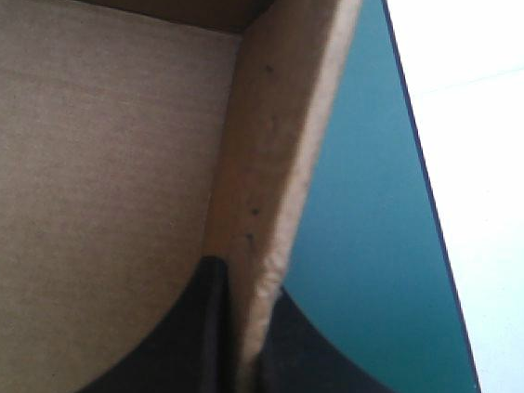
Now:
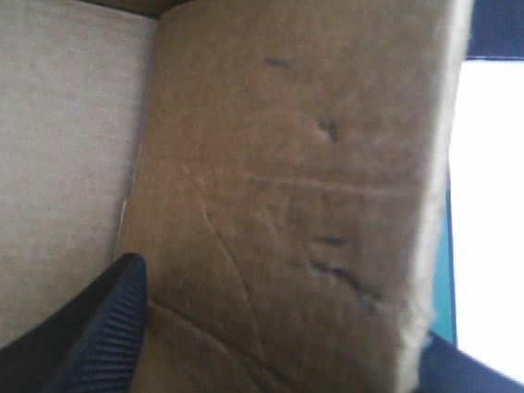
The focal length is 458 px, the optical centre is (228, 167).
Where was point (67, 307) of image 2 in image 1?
on the gripper
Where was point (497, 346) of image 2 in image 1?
[507, 230]
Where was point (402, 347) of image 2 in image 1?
moved
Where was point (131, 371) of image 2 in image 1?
on the gripper
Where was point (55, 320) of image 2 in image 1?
on the gripper
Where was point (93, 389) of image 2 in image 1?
on the gripper
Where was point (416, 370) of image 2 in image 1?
on the gripper
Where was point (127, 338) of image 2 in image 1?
on the gripper
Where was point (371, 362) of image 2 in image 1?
on the gripper
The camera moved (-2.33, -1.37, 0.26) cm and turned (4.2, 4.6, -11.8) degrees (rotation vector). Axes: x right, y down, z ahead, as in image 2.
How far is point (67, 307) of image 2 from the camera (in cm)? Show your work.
In image 1: it moves with the camera, so can't triangulate
Depth ≈ 9.0 cm
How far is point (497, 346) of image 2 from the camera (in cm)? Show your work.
In image 1: (507, 230)
Lens distortion: small
Corrected for the turn = (507, 230) rotated by (-4.2, -4.6, 11.8) degrees = (442, 312)
Disparity in x = 442 - 497 = -55 px
Pixels from centre = 442 - 228 = 214 px
Depth = (focal length * move right - pixels from centre * move ahead) / disparity = (458 * (-2.33) - 214 * 0.26) / (-55) = (-1067.14 - 55.64) / (-55) = -1122.78 / (-55) = 20.4 cm
